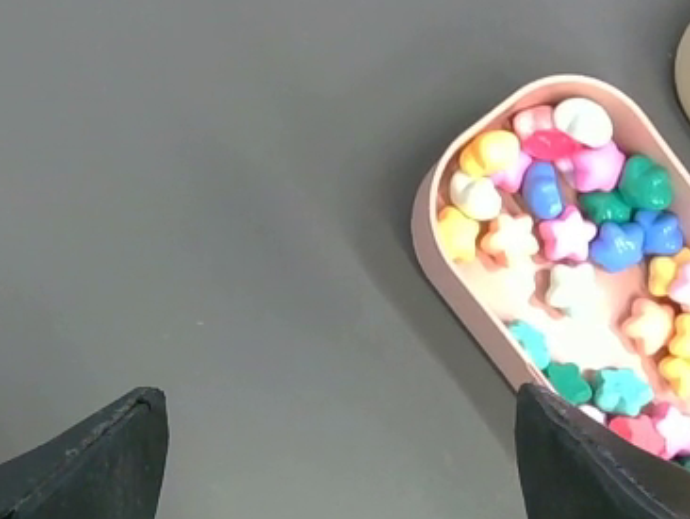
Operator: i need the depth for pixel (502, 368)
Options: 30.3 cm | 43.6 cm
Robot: 30.3 cm
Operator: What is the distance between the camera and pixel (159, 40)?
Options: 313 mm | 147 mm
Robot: 313 mm
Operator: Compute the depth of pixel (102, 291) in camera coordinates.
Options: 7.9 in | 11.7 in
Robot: 11.7 in
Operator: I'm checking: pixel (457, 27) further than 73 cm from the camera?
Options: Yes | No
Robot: No
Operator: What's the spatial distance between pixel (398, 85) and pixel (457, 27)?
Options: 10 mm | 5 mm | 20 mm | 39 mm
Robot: 39 mm
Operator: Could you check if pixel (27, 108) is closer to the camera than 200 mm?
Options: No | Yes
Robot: No
